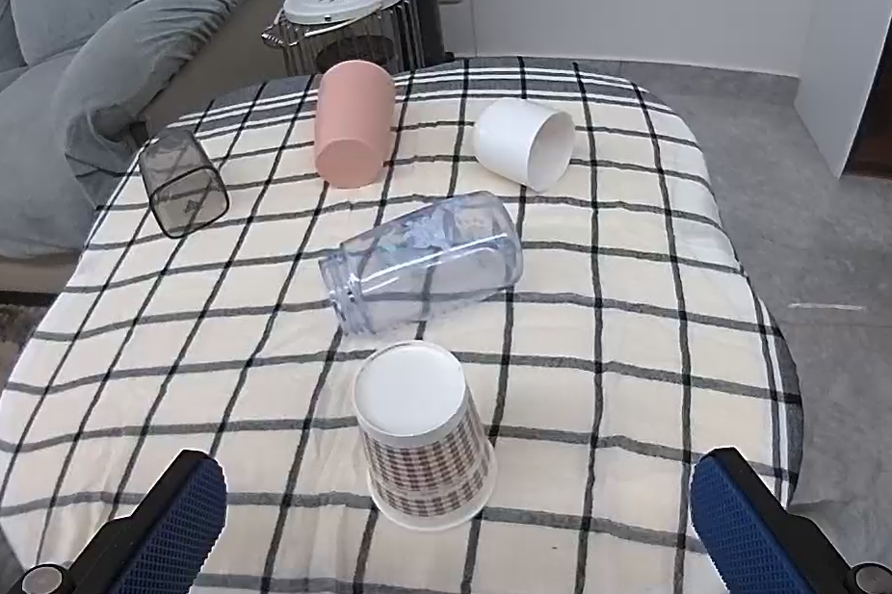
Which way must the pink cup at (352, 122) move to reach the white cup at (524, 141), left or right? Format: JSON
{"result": "right"}

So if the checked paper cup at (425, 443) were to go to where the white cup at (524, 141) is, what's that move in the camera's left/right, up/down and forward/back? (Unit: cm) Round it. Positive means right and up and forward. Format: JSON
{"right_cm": 7, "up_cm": 18, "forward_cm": 19}

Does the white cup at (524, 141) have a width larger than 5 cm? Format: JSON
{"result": true}

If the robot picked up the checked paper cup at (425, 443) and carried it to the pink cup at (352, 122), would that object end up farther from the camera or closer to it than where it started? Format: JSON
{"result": "farther"}

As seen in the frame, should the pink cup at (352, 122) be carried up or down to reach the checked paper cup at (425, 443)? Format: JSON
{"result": "down"}

